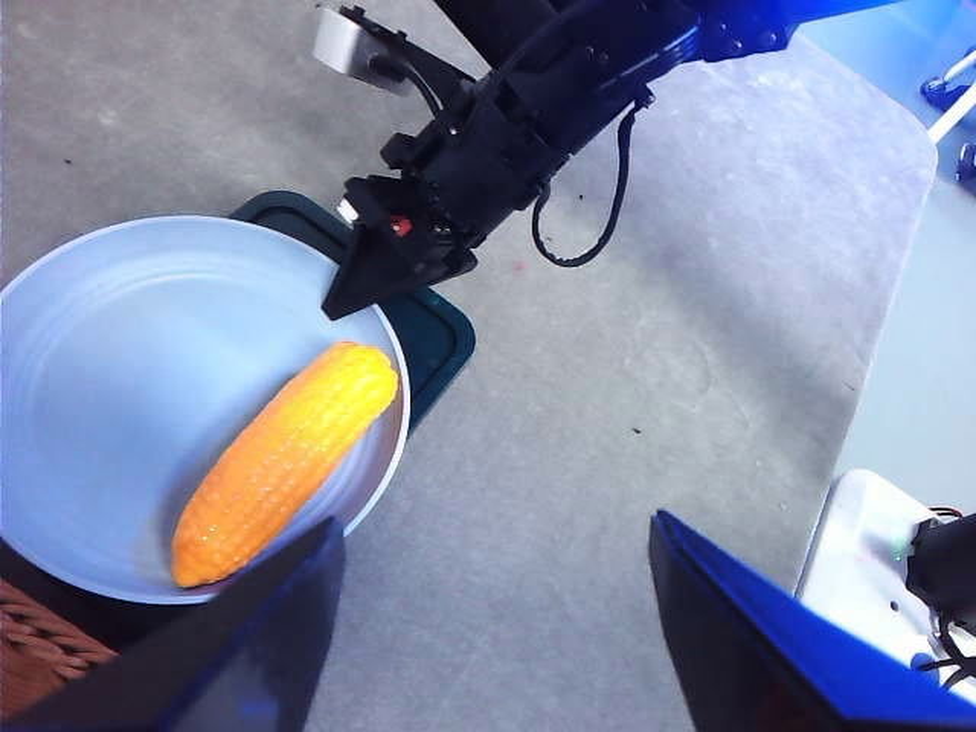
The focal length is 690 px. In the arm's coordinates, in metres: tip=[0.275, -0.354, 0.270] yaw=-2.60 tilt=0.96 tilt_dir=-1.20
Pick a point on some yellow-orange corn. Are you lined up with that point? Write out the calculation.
Yellow-orange corn: at (285, 453)
Where the gripper would land if it went straight down: (378, 713)
Gap right in the picture ≈ -0.058 m
Gap up in the picture ≈ 0.101 m
Picture right, in the arm's axes = (cos(yaw), sin(yaw)) = (cos(-2.60), sin(-2.60)) = (-0.857, -0.516)
Picture up, in the arm's axes = (-sin(yaw), cos(yaw)) = (0.516, -0.857)
Move = gap right × picture right + gap up × picture up = -0.058 × (-0.857, -0.516) + 0.101 × (0.516, -0.857) = (0.102, -0.057) m
Goal = tip + move = (0.275, -0.354) + (0.102, -0.057) = (0.377, -0.411) m
Distance to move = √(0.102² + (-0.057)²) = 0.117 m
Lined up (within 0.02 m)? 0.117 ≥ 0.02, so no
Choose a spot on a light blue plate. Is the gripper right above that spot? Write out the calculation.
Light blue plate: at (154, 331)
Where the gripper would land if it went straight down: (378, 713)
Gap right in the picture ≈ -0.138 m
Gap up in the picture ≈ 0.178 m
Picture right, in the arm's axes = (cos(yaw), sin(yaw)) = (cos(-2.60), sin(-2.60)) = (-0.857, -0.516)
Picture up, in the arm's axes = (-sin(yaw), cos(yaw)) = (0.516, -0.857)
Move = gap right × picture right + gap up × picture up = -0.138 × (-0.857, -0.516) + 0.178 × (0.516, -0.857) = (0.210, -0.081) m
Goal = tip + move = (0.275, -0.354) + (0.210, -0.081) = (0.485, -0.435) m
Distance to move = √(0.210² + (-0.081)²) = 0.225 m
Lined up (within 0.02 m)? 0.225 ≥ 0.02, so no
